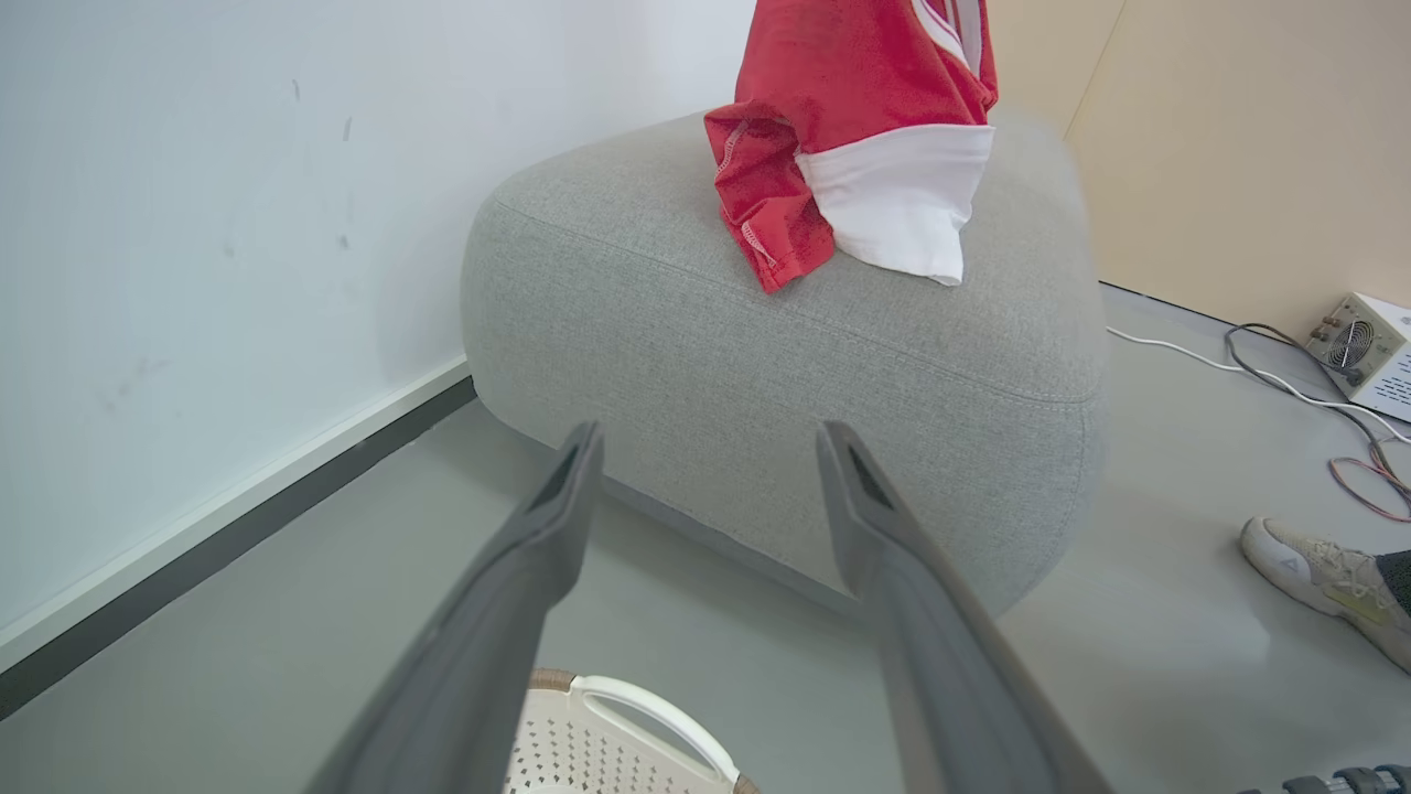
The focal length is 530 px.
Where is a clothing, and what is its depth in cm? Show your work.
Pixel: (850, 136)
Edge pixels: (712, 146), (989, 146)
Apparent span = 989 - 712 = 277 px
Physical span ≈ 19.1 cm
Distance from the camera = focal length × physical span / apparent span = 530 × 19.1 / 277 = 36.5 cm
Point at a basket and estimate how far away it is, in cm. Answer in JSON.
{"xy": [585, 751], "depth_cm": 34.9}
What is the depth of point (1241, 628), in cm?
58.1
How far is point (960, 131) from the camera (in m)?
0.337
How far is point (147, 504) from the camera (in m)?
0.392
